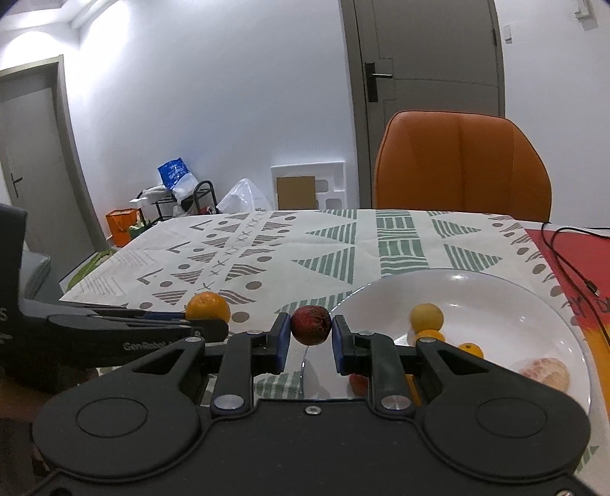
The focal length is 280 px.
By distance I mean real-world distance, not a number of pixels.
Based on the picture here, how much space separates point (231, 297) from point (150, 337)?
0.174 meters

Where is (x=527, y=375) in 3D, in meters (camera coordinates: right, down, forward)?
(0.150, 0.086, 0.143)

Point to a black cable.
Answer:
(572, 267)

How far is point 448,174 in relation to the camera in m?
0.633

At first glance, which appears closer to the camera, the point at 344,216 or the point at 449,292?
the point at 449,292

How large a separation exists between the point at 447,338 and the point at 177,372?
0.692 ft

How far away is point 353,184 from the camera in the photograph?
1687mm

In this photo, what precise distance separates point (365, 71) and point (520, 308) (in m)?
1.550

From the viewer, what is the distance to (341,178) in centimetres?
166.7

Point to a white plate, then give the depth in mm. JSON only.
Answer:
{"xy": [495, 298], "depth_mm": 211}

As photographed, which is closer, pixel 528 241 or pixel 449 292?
pixel 449 292

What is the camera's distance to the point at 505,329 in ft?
0.636

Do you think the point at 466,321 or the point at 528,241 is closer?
the point at 466,321

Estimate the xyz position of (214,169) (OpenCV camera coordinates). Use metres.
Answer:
(-0.688, -0.571, 1.846)

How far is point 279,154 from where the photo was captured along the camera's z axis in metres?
1.701

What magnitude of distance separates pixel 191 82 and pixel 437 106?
5.106ft

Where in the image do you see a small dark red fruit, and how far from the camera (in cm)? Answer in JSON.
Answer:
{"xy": [311, 324], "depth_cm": 12.8}

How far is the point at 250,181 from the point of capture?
1.715 m

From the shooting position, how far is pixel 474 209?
2.127ft

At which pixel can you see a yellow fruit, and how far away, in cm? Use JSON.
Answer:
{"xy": [426, 316], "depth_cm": 21.2}

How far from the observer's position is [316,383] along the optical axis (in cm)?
16.6
